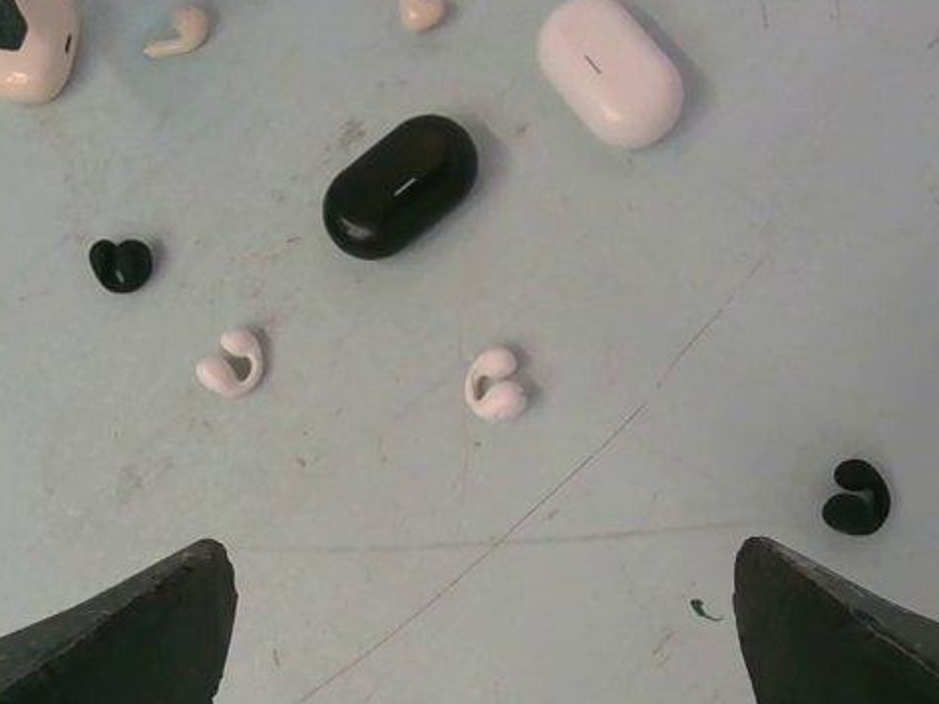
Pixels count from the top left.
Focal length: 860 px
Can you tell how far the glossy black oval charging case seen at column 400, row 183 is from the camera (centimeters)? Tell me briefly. It's 32.6 cm away.
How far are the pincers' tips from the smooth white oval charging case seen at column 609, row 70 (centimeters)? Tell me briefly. 24.4 cm away.
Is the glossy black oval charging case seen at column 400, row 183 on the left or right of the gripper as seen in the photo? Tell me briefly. Left, I think.
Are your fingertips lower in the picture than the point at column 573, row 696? No.
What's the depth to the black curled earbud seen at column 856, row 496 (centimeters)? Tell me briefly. It's roughly 30.1 cm from the lens.
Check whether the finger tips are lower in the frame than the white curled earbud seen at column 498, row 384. Yes.
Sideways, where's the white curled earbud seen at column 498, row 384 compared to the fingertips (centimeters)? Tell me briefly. Roughly 0.7 cm right for the white curled earbud seen at column 498, row 384.
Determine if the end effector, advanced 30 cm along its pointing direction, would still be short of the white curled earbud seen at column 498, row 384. no
